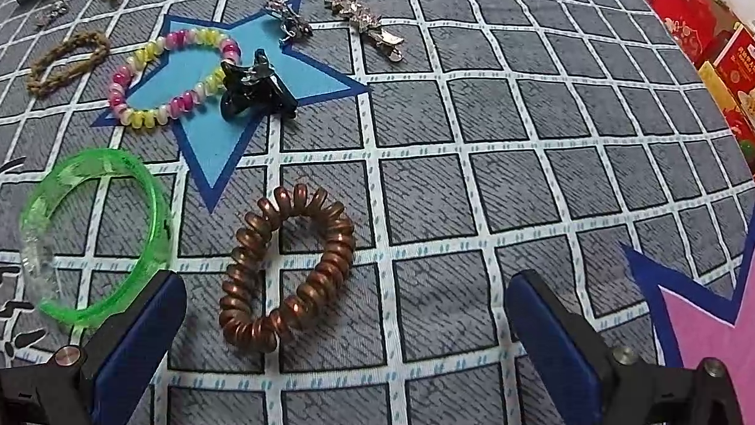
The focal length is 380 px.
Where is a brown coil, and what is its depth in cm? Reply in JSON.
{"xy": [298, 311], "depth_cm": 10.5}
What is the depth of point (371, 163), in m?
0.154
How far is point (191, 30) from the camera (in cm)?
18.9
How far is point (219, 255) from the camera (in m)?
0.132
